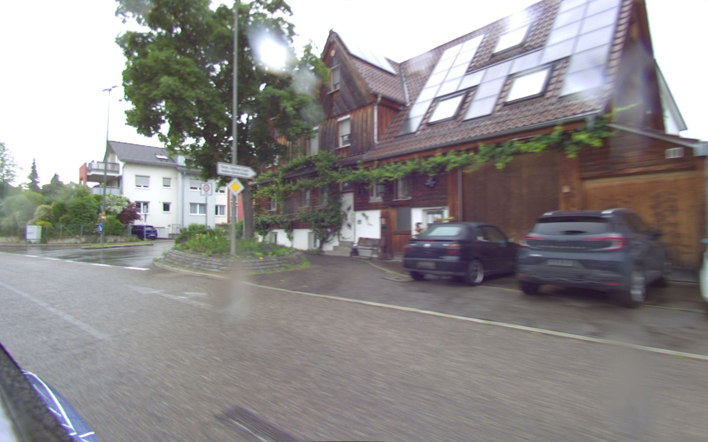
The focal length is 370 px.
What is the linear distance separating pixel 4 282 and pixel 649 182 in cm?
1682

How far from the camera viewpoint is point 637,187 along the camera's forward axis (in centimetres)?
881

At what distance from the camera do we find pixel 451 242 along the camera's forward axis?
774cm

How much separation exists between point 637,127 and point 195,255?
1267 centimetres

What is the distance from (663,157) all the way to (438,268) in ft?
18.7

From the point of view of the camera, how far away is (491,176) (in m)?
11.4

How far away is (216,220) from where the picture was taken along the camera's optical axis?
45998 millimetres

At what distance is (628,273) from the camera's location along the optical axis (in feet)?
17.9

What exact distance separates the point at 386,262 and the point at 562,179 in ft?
19.9

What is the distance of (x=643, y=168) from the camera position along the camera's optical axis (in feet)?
28.1

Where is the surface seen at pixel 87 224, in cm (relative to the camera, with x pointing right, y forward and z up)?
(-2241, 3157, -37)

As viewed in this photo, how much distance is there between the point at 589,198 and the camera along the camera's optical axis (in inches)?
375

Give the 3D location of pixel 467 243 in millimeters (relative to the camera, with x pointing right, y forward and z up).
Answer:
(2437, 7522, -465)

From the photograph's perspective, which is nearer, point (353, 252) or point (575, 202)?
point (575, 202)

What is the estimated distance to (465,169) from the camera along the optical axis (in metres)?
12.1

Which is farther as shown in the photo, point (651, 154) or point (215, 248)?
point (215, 248)

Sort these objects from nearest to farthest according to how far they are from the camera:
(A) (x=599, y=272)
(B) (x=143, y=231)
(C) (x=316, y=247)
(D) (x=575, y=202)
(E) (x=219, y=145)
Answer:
(A) (x=599, y=272), (D) (x=575, y=202), (E) (x=219, y=145), (C) (x=316, y=247), (B) (x=143, y=231)

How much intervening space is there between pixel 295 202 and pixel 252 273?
927 centimetres

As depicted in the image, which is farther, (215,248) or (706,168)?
(215,248)

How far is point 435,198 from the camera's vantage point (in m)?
12.6

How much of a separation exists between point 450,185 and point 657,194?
17.3ft

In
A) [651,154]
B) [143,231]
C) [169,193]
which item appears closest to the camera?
[651,154]

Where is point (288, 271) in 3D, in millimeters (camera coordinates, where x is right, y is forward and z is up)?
(-1725, 10591, -1451)
